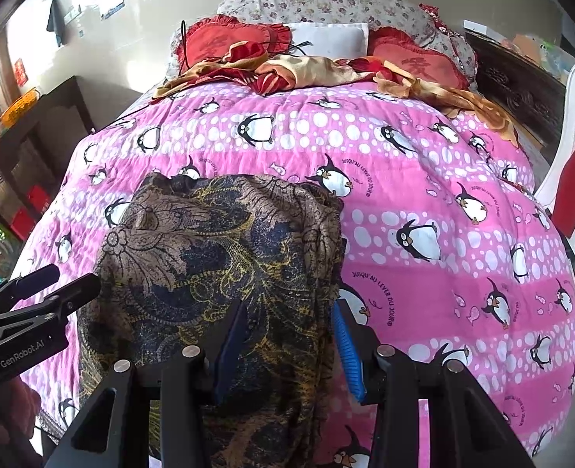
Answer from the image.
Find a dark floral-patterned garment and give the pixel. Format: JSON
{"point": [227, 263]}
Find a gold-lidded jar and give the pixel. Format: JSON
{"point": null}
